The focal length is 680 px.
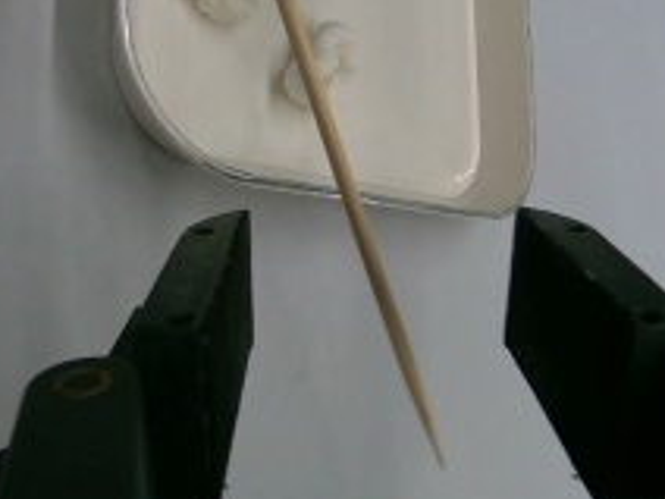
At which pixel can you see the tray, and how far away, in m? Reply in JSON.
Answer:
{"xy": [133, 80], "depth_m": 0.124}

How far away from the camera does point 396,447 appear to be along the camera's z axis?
0.196 m

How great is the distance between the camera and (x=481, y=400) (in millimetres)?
228

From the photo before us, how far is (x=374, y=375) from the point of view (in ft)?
0.629

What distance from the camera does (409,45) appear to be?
0.691 feet

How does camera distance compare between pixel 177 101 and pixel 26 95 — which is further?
pixel 177 101

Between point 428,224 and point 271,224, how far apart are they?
0.212ft

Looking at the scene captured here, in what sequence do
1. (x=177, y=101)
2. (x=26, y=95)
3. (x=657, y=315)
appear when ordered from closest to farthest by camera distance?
(x=657, y=315) → (x=26, y=95) → (x=177, y=101)

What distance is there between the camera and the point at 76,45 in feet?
0.444

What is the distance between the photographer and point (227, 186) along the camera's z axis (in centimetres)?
16.0

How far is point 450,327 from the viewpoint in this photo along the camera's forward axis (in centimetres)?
21.9

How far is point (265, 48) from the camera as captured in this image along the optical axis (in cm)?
16.8

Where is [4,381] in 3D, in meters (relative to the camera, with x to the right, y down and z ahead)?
(-0.059, 0.023, 0.122)

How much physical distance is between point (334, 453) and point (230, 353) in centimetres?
10.3

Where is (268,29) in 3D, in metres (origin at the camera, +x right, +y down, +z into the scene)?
(-0.016, -0.055, 0.169)

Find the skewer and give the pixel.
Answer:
(359, 221)

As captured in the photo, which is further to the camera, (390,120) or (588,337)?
(390,120)

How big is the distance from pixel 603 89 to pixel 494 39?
112mm
